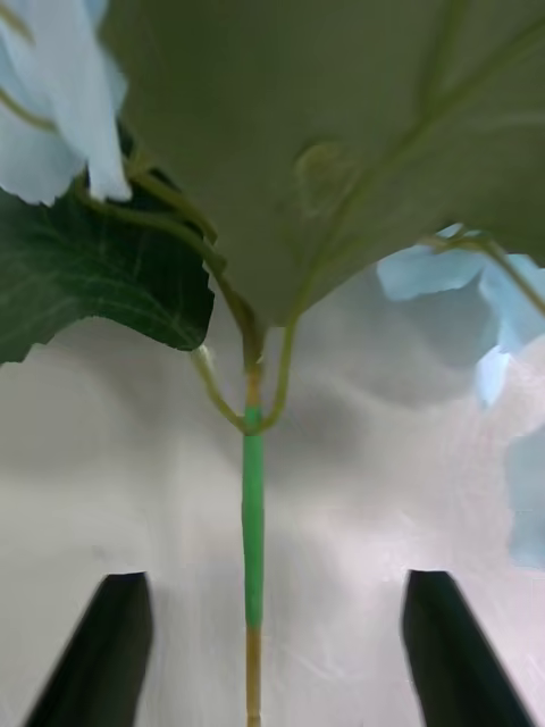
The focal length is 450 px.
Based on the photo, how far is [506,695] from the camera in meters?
0.072

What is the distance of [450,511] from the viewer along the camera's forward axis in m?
0.122

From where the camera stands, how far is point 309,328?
120mm

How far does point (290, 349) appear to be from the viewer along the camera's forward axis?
0.119m

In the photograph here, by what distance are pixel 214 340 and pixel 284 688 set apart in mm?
96

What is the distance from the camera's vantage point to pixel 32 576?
4.52 inches

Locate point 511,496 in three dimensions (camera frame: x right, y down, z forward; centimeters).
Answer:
(6.8, 3.7, 12.3)

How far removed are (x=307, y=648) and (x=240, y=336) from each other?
8.6 centimetres

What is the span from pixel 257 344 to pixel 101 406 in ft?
0.143

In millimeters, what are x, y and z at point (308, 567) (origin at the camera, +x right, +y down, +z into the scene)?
(11, 54, 119)

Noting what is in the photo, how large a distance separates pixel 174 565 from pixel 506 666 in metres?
0.097

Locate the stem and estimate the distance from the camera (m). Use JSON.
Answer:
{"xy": [252, 511], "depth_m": 0.119}

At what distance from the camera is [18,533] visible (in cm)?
11.5

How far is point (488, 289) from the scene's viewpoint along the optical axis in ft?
0.399

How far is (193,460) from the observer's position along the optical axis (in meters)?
0.118
